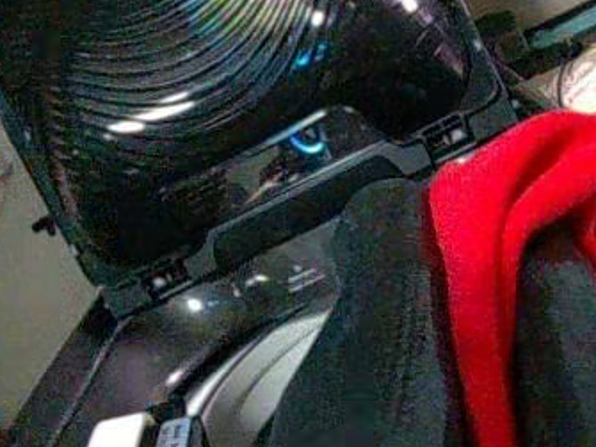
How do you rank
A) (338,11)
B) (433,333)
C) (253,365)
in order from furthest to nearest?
1. (253,365)
2. (338,11)
3. (433,333)

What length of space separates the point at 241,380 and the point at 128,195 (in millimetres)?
269

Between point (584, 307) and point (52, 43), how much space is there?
0.761 metres

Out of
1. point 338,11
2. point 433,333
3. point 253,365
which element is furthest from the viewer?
point 253,365

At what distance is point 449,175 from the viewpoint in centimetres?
8.2

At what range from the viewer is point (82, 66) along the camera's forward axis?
742 millimetres

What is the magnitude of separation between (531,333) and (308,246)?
72.6 cm

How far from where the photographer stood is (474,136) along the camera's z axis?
709 millimetres

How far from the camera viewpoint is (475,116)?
70.5 cm

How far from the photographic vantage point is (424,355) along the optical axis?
62 mm

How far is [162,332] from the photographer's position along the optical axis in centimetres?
86.5

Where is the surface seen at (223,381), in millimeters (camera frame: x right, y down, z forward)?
(-85, 184, 886)

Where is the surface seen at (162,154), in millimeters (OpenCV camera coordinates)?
(-133, -71, 745)

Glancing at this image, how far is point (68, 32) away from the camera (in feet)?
2.433

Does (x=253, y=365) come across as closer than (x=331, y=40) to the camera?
No

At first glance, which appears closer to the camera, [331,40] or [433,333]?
[433,333]

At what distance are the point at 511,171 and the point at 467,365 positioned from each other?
0.024 metres

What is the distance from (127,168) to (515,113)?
0.397 metres

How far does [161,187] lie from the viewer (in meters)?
0.766

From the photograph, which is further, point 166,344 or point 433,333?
point 166,344

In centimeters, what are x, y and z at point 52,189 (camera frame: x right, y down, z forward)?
(-25.7, -3.8, 80.8)

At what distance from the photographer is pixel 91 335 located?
0.893m

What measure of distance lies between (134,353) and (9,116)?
11.24 inches
